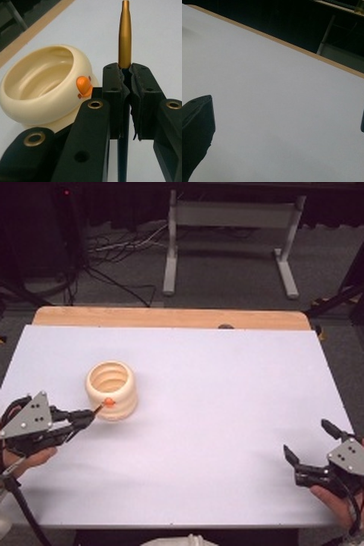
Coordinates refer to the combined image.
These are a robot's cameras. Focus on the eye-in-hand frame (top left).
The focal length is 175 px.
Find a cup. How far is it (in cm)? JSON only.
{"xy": [42, 87], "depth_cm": 24.2}
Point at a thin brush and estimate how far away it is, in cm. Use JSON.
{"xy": [126, 34], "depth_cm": 10.6}
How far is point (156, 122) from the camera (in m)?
0.085
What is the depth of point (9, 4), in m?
1.628
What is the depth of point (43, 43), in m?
0.412
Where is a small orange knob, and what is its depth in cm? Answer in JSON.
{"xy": [83, 85], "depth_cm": 16.6}
